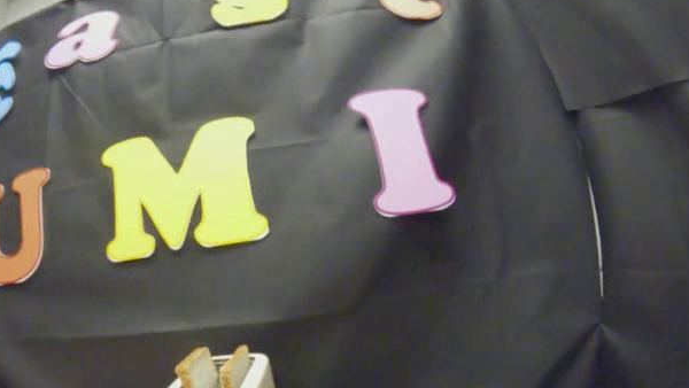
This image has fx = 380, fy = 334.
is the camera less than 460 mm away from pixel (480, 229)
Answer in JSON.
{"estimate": false}
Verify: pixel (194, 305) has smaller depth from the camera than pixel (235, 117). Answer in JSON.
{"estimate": true}
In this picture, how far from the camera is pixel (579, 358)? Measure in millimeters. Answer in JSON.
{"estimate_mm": 653}
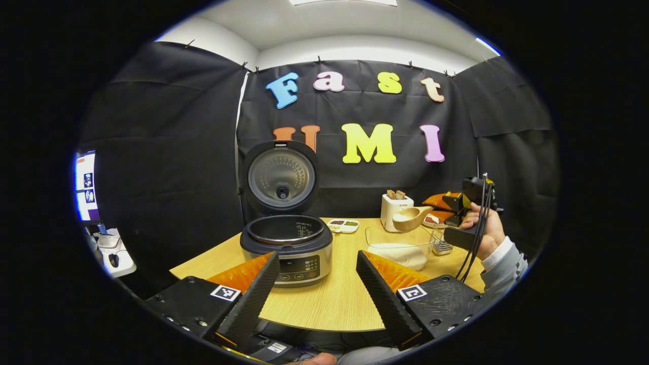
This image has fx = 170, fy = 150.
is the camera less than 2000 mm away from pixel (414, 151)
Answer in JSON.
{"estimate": true}
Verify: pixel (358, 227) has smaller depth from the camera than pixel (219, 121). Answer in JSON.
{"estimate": true}
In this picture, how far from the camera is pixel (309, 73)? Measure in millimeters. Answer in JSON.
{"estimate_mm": 947}
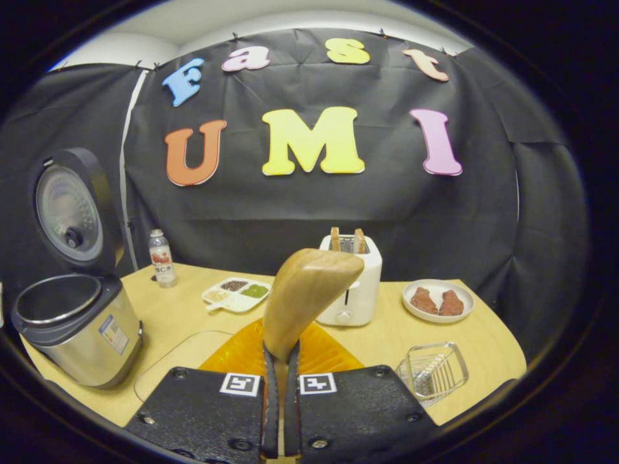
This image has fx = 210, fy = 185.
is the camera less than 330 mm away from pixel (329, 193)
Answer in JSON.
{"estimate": false}
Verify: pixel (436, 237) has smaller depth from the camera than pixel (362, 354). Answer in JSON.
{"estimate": false}
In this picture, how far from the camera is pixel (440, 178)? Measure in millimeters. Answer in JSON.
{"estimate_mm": 599}
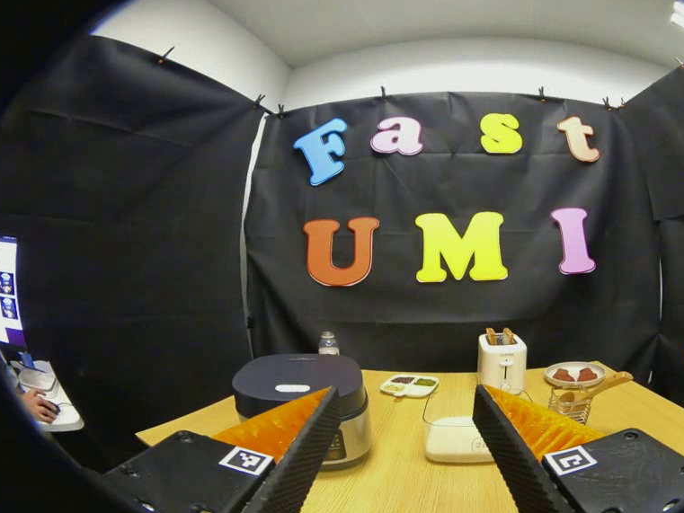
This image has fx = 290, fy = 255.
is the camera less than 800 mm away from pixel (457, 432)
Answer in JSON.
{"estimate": true}
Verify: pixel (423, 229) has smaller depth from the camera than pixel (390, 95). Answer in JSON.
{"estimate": true}
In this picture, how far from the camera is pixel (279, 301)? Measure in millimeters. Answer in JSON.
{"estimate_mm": 1145}
